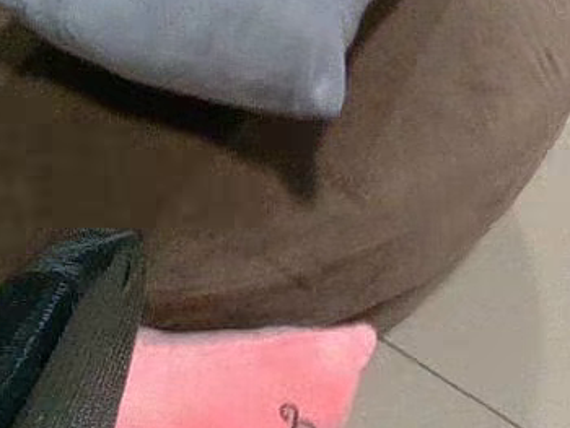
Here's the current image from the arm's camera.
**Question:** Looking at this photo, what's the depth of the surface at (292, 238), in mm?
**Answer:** Around 458 mm

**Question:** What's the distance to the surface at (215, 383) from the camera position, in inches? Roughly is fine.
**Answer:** Around 17 in

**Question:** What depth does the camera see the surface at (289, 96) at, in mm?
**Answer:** Around 349 mm

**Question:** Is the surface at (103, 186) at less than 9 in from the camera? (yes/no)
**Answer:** No

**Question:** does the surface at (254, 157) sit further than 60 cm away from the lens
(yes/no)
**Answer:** No

